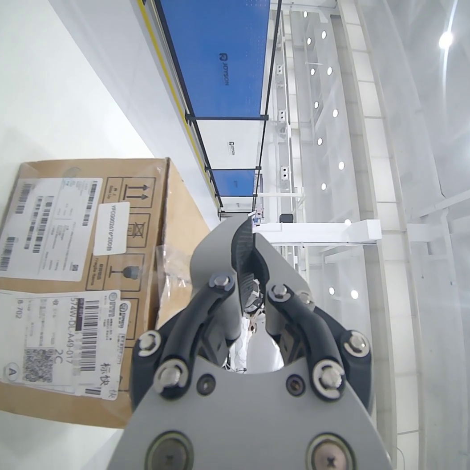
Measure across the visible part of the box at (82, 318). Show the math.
True size ≈ 22.3 cm
Edge pixels: (58, 420), (120, 159)
Size in the image = sqrt((120 - 58)^2 + (420 - 159)^2) = 268 px
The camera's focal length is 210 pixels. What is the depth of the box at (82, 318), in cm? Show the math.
Distance from the camera = focal length * true size / size in the image = 210 * 22.3 / 268 = 17.5 cm
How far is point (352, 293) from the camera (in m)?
5.556
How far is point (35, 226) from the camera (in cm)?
18.3
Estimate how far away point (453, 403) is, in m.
3.309
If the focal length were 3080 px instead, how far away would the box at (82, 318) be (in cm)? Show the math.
Distance from the camera = focal length * true size / size in the image = 3080 * 22.3 / 268 = 256.3 cm
